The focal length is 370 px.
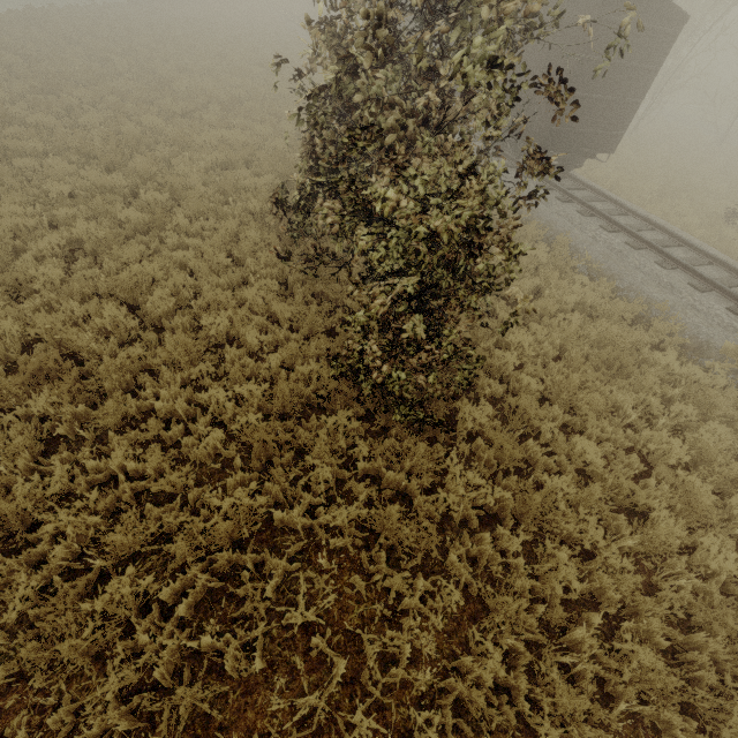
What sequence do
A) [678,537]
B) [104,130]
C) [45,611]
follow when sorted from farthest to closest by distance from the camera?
1. [104,130]
2. [678,537]
3. [45,611]

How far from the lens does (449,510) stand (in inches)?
203

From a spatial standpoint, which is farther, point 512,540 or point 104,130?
point 104,130

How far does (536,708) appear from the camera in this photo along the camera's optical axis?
150 inches

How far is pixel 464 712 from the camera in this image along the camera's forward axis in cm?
371

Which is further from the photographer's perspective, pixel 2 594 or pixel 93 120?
pixel 93 120

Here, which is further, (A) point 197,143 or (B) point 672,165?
(B) point 672,165

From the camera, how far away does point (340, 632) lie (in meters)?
4.02

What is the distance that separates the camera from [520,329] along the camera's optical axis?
7.84m

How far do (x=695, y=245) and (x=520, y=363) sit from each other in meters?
8.06

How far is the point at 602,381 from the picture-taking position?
7.48 m

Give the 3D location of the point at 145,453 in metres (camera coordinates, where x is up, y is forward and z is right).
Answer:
(-1.18, 5.12, -3.10)

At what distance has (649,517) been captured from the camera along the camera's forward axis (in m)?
5.09

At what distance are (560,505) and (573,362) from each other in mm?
3149

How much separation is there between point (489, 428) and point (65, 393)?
242 inches

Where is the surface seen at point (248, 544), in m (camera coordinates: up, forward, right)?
(-2.15, 4.50, -1.47)

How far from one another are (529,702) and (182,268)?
9133 millimetres

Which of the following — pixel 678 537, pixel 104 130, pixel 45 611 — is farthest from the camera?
pixel 104 130

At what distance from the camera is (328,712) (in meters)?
3.58

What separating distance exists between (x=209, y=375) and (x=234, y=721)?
4296mm

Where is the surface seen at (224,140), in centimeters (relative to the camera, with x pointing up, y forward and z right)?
(812, 1309, -514)

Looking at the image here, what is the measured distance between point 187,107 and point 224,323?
14286 millimetres

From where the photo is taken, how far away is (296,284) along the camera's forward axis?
7953 mm
